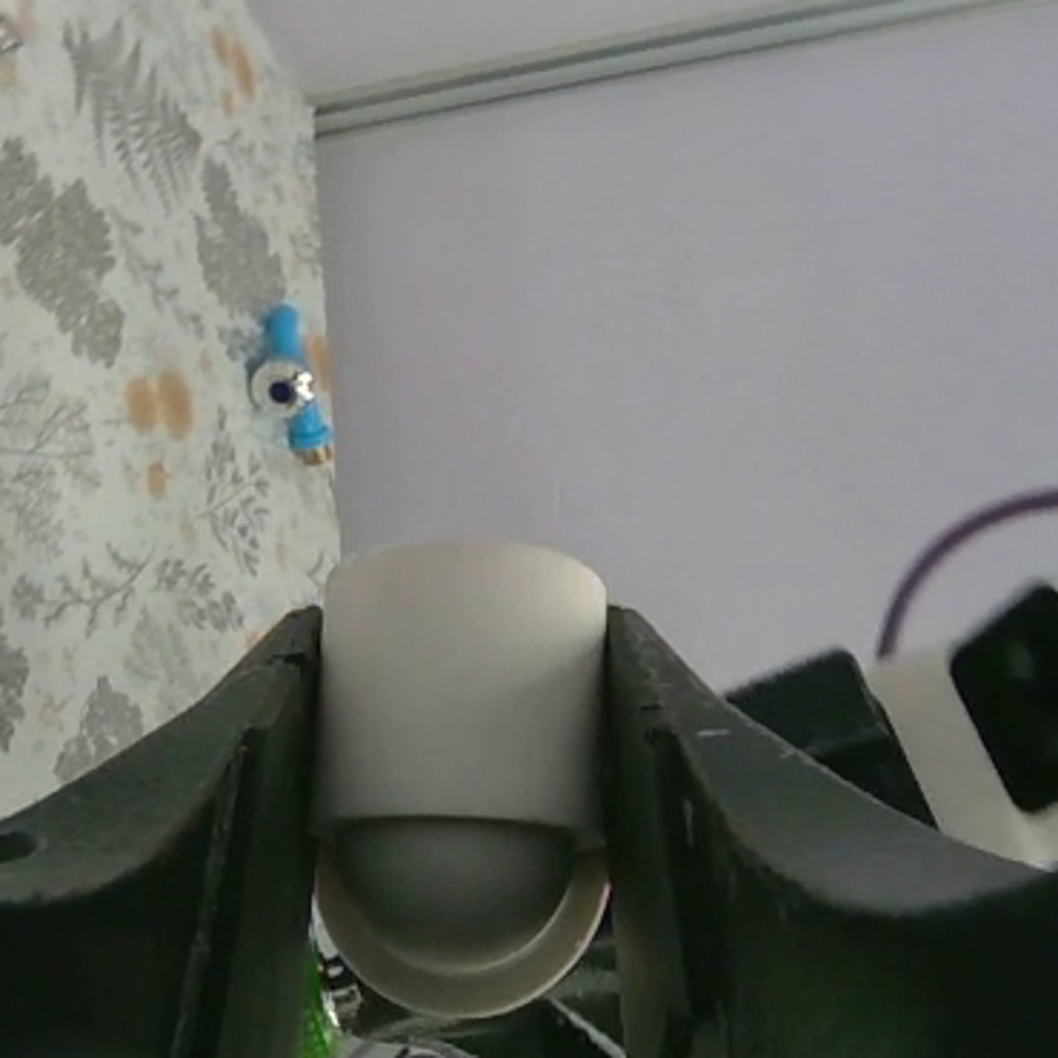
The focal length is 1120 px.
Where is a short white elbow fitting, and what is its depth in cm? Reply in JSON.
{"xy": [458, 693], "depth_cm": 12.1}
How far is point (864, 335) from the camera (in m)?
0.874
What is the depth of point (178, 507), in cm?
59.5
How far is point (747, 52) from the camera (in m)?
0.931
